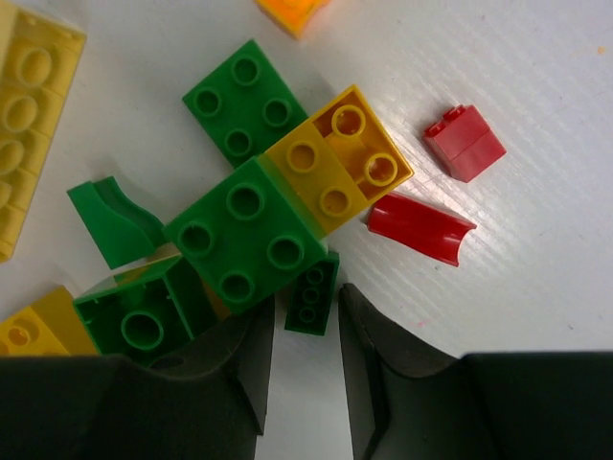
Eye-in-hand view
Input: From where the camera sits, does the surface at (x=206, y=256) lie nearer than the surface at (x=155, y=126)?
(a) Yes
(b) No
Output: (a) Yes
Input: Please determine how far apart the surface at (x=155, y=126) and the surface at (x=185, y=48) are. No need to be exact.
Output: 1 in.
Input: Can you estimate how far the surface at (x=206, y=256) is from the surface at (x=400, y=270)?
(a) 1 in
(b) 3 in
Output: (b) 3 in
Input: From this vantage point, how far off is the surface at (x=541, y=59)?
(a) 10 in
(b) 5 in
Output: (b) 5 in
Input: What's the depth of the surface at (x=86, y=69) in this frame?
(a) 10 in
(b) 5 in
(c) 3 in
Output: (b) 5 in
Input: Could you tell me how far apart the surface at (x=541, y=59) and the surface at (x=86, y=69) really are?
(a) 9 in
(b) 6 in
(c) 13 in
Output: (b) 6 in
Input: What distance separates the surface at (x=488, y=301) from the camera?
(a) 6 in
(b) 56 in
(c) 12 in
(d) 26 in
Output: (a) 6 in
